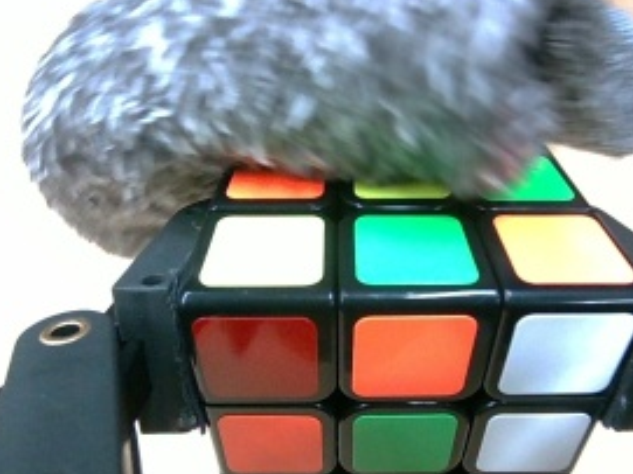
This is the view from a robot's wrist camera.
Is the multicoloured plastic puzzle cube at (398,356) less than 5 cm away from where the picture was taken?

No.

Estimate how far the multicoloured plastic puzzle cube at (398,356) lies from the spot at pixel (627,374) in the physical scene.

About 3.4 cm.

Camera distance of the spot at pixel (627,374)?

About 7.2 cm.

